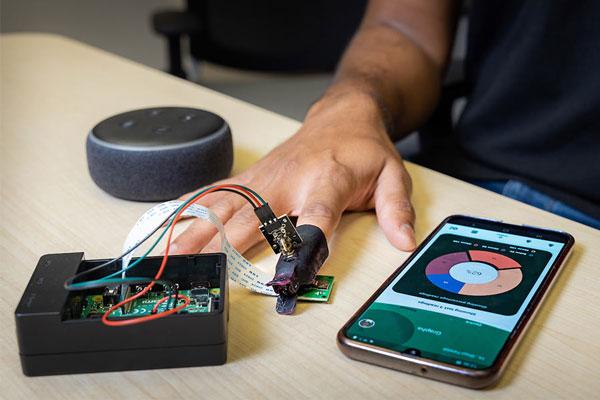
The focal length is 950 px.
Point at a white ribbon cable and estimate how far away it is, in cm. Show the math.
Position in the image: (195, 210)
Endpoints: (141, 216), (275, 294)
Size in the image = √((275 - 141)² + (294 - 216)²) = 155 px
Physical size ≈ 9.0 cm
Distance from the camera = focal length · physical size / size in the image = 950 · 9.0 / 155 = 55.2 cm
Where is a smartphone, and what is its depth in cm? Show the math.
Position in the image: (459, 301)
Endpoints: (357, 359), (569, 235)
Size in the image = √((569 - 357)² + (359 - 235)²) = 246 px
Physical size ≈ 13.5 cm
Distance from the camera = focal length · physical size / size in the image = 950 · 13.5 / 246 = 52.1 cm
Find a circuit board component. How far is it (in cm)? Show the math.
Position in the image: (140, 304)
Endpoints: (66, 308), (218, 300)
Size in the image = √((218 - 66)² + (308 - 300)²) = 152 px
Physical size ≈ 8.1 cm
Distance from the camera = focal length · physical size / size in the image = 950 · 8.1 / 152 = 50.6 cm
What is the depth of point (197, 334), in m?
0.481
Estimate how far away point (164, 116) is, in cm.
71.3
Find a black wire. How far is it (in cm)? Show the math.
Position in the image: (139, 244)
Endpoints: (65, 284), (239, 192)
Size in the image = √((239 - 65)² + (284 - 192)²) = 197 px
Physical size ≈ 10.1 cm
Distance from the camera = focal length · physical size / size in the image = 950 · 10.1 / 197 = 48.7 cm
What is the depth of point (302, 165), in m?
0.665
